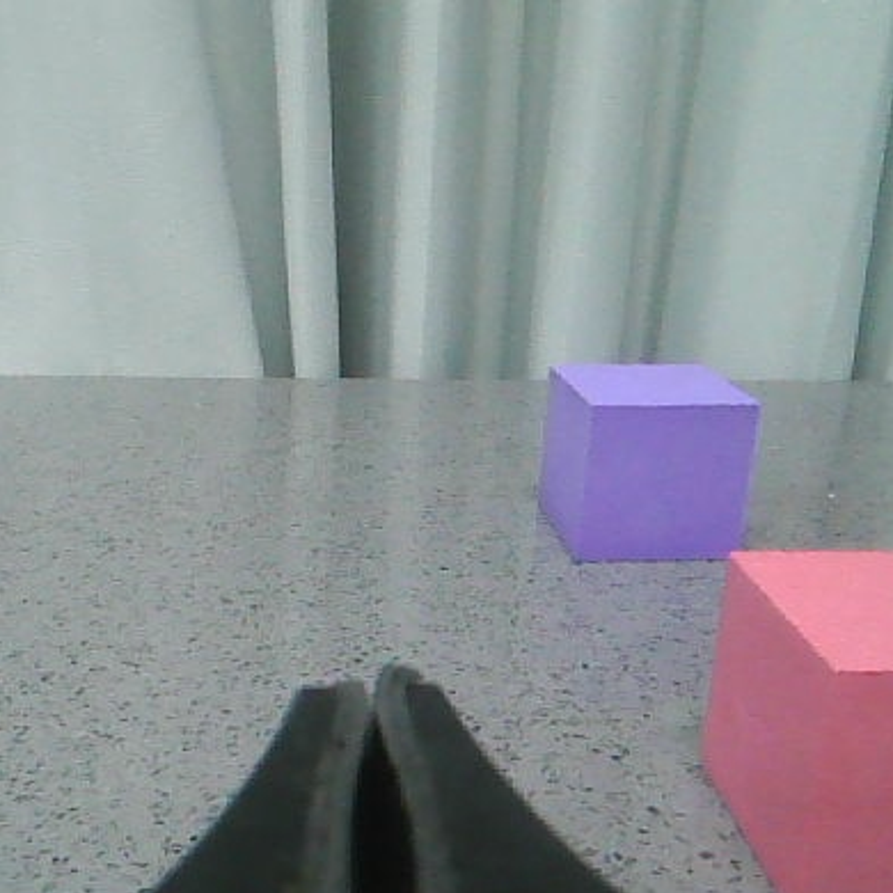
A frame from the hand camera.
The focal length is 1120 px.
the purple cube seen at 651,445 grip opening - 3.1in.
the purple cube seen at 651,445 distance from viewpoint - 15.5in.
